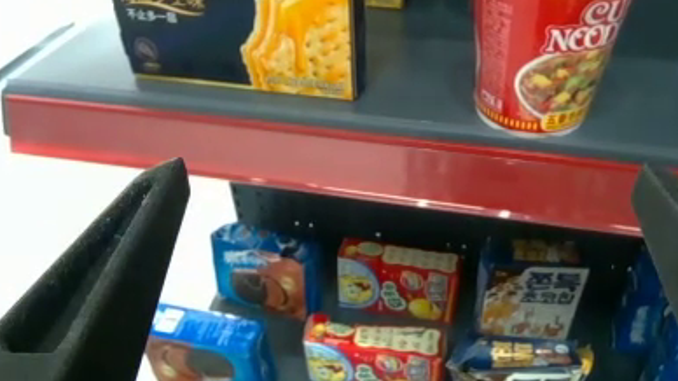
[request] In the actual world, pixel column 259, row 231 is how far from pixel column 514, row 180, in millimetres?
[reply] 425
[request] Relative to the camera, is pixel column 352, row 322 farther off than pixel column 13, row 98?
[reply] yep
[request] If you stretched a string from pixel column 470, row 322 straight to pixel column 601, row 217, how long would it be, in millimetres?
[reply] 373
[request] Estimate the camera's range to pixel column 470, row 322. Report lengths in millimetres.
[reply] 684
